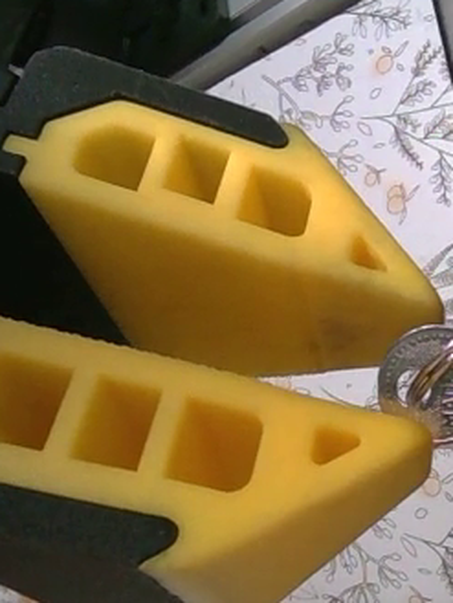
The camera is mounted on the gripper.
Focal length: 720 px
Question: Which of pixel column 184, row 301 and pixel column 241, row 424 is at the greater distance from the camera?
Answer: Pixel column 184, row 301.

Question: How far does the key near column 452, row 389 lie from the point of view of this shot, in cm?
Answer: Approximately 9.2 cm.

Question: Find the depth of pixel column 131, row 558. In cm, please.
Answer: Approximately 7.5 cm.

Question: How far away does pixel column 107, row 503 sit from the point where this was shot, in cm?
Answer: Approximately 7.9 cm.

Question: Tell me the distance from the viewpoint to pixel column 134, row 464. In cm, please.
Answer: Approximately 9.1 cm.

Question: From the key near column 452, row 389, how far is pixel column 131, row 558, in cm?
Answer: Approximately 4.6 cm.

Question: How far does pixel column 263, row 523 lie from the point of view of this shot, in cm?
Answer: Approximately 7.9 cm.

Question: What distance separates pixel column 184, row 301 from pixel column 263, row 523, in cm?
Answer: Approximately 4.6 cm.

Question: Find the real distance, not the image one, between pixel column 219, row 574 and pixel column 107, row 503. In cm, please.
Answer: Approximately 1.5 cm.

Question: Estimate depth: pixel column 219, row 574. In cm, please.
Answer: Approximately 7.9 cm.

